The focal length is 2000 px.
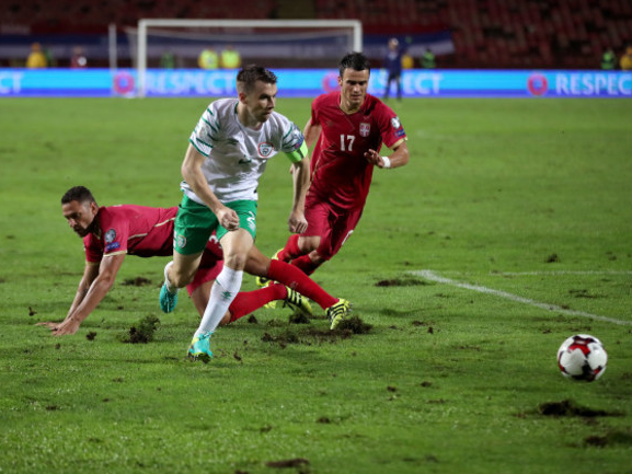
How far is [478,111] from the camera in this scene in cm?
5952

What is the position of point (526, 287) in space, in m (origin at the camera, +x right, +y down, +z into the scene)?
(1.85, 0.44, 17.56)

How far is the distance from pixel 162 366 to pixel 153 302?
445cm

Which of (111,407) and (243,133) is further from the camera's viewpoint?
(243,133)

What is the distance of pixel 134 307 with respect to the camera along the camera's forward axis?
53.7 feet

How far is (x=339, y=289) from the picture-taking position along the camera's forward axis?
17.7 meters

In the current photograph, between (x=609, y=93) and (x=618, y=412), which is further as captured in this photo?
(x=609, y=93)

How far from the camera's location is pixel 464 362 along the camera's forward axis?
1223cm

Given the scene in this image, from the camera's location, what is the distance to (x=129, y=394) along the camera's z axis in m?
11.0

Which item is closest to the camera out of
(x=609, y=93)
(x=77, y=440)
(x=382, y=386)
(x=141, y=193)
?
(x=77, y=440)

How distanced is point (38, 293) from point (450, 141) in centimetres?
2656

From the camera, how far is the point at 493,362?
40.0 feet

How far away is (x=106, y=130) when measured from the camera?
47.0 metres

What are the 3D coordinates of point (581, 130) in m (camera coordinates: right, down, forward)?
(6.25, -2.50, 47.12)

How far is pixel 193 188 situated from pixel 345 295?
193 inches

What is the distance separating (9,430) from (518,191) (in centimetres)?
2150

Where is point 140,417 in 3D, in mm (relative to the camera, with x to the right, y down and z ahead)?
(-892, 920, 10168)

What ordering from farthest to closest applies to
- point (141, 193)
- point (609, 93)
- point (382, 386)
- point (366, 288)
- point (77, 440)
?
1. point (609, 93)
2. point (141, 193)
3. point (366, 288)
4. point (382, 386)
5. point (77, 440)

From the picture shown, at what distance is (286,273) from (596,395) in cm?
400

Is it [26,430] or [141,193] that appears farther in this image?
[141,193]

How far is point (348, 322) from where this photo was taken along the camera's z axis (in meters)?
14.1

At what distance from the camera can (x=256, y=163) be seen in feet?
43.1

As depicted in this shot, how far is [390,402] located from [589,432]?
4.75 ft
